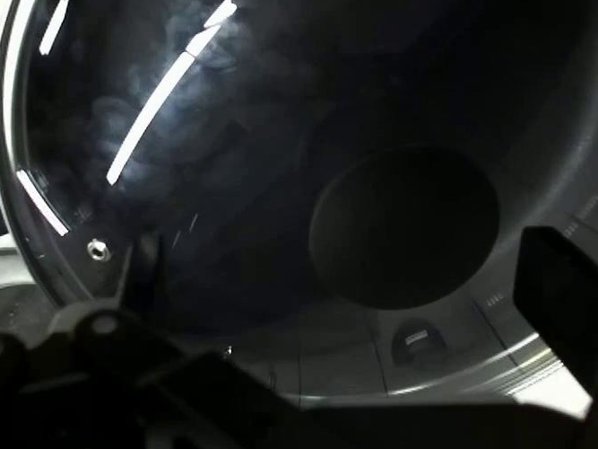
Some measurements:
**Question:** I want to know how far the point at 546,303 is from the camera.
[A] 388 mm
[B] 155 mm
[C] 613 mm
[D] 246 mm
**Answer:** B

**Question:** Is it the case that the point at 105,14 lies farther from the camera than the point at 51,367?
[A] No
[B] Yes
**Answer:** B

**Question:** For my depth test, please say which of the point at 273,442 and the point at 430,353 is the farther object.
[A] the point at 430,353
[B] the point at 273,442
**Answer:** A

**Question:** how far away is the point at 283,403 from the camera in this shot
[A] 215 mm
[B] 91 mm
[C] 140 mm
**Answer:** B

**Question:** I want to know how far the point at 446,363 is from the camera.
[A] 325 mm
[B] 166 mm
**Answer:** A

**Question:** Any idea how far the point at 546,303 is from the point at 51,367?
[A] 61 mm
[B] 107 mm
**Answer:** B

